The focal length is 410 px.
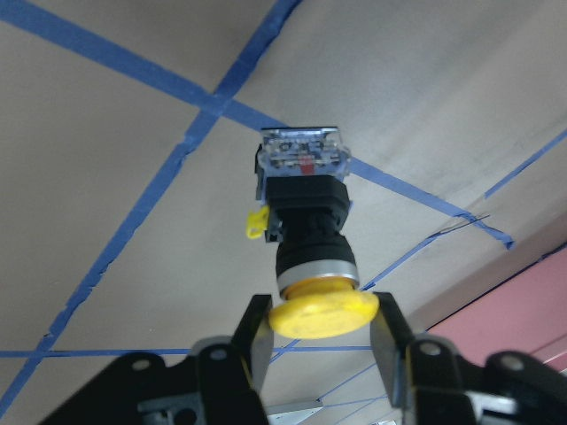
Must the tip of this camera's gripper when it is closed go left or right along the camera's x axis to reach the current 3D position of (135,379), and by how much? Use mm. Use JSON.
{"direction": "left", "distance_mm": 48}

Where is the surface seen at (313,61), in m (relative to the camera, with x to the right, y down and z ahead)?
(0.010, -0.066, 0.184)

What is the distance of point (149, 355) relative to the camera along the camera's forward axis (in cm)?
10.6

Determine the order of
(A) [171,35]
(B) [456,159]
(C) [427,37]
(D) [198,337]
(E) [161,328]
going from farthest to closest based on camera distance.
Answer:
1. (D) [198,337]
2. (E) [161,328]
3. (B) [456,159]
4. (C) [427,37]
5. (A) [171,35]

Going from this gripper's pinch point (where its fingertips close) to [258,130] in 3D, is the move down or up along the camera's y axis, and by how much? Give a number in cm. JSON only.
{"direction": "up", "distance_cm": 7.8}

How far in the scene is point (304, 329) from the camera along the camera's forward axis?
0.455 ft

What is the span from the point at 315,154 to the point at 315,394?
0.59 metres

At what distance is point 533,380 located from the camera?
0.10 meters

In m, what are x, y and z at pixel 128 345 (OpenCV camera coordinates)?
(-0.130, 0.108, 0.330)

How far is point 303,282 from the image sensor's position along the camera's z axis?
13.2cm

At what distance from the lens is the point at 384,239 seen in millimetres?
334

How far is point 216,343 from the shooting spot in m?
0.11

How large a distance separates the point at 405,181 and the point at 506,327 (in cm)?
34.0

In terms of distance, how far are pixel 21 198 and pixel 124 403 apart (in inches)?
5.53

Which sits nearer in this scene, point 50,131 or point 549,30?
point 50,131

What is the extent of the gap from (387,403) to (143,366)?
37.65 inches

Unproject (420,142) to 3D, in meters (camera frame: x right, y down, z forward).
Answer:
(0.079, -0.042, 0.253)

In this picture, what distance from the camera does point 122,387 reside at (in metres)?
0.10

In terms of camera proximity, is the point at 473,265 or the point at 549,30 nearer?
the point at 549,30

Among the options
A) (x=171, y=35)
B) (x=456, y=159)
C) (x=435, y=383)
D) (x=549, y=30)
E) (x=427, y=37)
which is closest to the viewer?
(x=435, y=383)

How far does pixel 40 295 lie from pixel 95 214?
0.08 metres

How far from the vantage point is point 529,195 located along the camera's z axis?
358 mm

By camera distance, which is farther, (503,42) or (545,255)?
(545,255)

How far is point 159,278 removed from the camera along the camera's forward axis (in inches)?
10.75

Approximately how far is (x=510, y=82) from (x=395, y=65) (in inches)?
3.33

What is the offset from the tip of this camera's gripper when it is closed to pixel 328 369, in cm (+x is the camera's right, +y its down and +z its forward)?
(4.1, 18.1, 41.3)

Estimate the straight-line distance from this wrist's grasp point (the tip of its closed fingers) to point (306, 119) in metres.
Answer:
0.10
